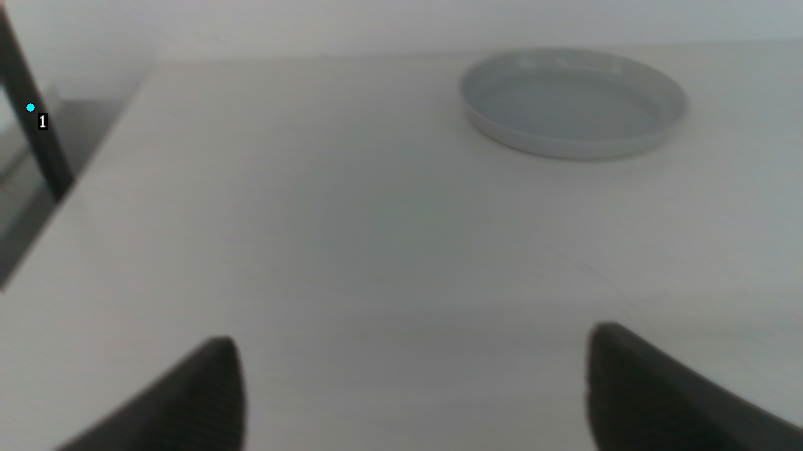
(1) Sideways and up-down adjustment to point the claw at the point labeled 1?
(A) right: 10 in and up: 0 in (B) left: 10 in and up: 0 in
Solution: B
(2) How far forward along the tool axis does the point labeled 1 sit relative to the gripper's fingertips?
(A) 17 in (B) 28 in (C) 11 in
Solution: C
